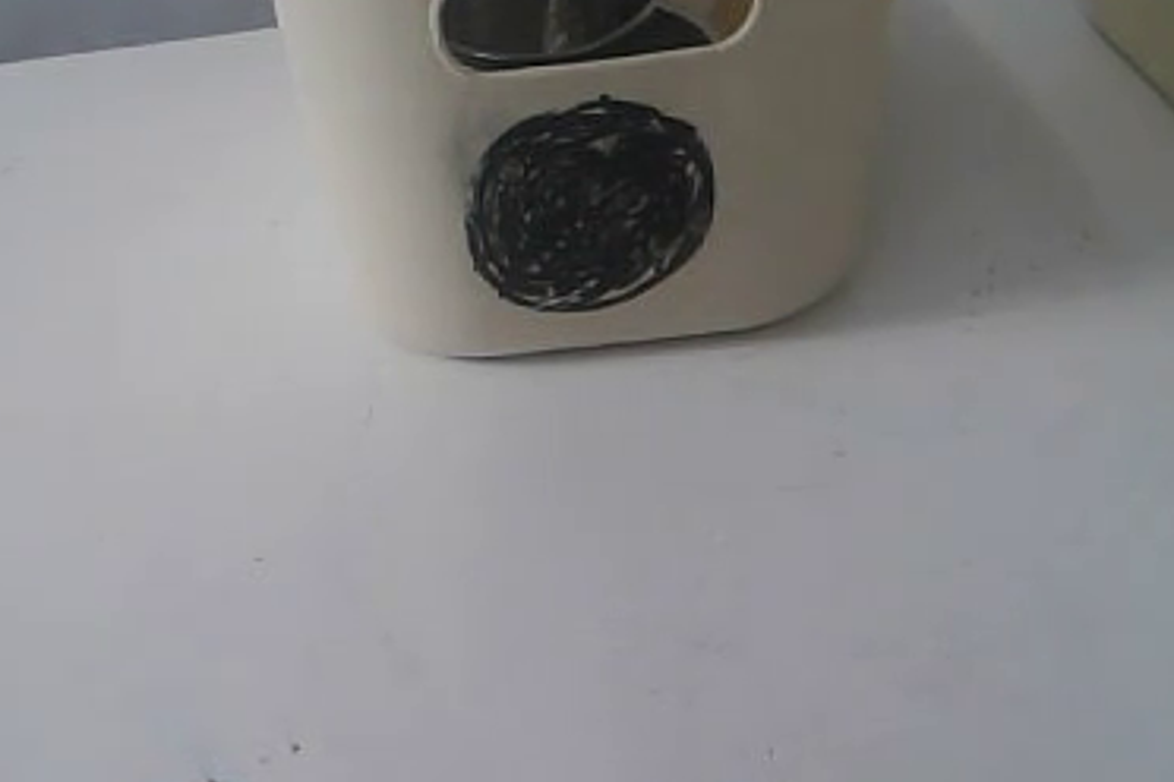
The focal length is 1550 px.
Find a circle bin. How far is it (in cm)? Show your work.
Pixel: (642, 187)
Opposite edges: (295, 78), (882, 78)
Span in the image = 882 - 295 = 587 px
Actual span ≈ 15.5 cm
Distance from the camera = focal length · actual span / span in the image = 1550 · 15.5 / 587 = 40.9 cm
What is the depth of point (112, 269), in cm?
53.0
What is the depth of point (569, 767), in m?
0.326
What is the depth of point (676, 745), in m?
0.327
